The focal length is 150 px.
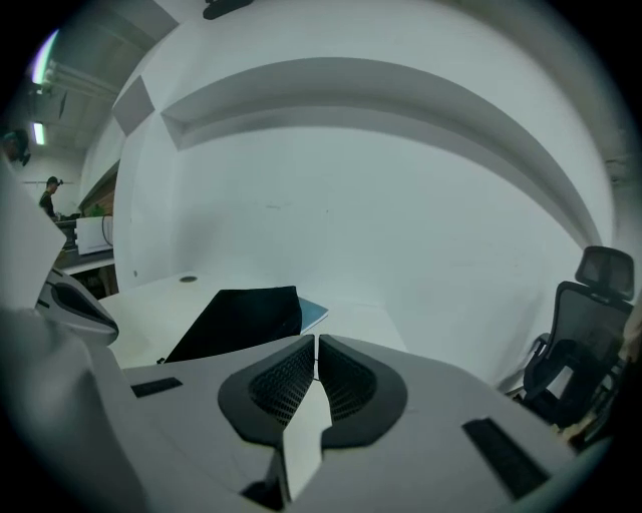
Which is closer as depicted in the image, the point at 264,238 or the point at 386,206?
the point at 386,206

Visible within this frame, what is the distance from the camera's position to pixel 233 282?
0.50 metres

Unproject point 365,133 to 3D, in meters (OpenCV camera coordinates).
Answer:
(0.131, -0.370, 0.370)

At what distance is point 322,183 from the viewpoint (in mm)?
418

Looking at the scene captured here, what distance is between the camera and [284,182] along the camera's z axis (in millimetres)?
433

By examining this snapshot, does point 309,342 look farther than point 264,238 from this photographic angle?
No

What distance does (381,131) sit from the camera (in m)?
0.36

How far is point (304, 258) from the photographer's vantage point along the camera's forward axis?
46.6cm

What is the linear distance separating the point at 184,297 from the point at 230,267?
20.0cm

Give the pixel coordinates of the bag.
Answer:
[234, 322]

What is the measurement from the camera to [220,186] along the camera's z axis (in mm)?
464

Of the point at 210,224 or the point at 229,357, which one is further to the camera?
the point at 210,224

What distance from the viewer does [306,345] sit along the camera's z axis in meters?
0.09

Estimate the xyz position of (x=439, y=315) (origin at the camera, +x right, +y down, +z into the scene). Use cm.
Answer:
(41.4, 20.2, 43.5)

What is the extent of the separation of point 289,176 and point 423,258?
1.574 feet

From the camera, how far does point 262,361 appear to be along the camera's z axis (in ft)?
0.21

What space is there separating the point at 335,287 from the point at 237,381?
0.43 meters

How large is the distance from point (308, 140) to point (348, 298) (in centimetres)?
50.7
